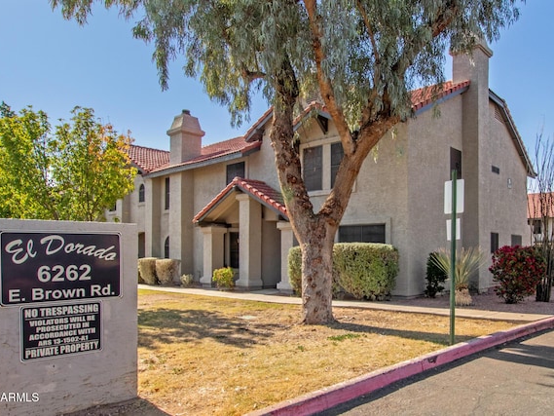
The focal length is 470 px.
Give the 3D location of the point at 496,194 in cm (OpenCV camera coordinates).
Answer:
(886, -55, 1884)

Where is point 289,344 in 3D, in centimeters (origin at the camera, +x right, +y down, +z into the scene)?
(22, 233, 799)

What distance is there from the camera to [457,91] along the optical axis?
16.7m

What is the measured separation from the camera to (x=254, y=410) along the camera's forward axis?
482 centimetres

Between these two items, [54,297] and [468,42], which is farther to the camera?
[468,42]

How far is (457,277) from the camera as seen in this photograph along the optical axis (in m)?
13.4

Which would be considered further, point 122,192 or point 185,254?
point 185,254

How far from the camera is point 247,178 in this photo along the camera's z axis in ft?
65.8

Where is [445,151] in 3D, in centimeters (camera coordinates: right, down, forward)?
(595, -200, 1648)

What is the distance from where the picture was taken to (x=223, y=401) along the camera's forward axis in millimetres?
5150

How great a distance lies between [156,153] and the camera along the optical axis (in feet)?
97.7

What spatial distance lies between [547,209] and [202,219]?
12592 millimetres

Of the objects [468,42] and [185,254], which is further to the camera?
[185,254]

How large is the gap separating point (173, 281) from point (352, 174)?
1423 cm

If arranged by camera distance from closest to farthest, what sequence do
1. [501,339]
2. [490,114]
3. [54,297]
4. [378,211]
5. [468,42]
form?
[54,297]
[501,339]
[468,42]
[378,211]
[490,114]

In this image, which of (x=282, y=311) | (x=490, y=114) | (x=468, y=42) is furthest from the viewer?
(x=490, y=114)

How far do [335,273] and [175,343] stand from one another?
285 inches

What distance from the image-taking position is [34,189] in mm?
13574

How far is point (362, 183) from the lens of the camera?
15.6 meters

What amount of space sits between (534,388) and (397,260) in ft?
27.4

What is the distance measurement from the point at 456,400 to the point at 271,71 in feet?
22.1

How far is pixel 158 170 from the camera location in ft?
78.7

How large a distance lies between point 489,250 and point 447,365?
12.2m
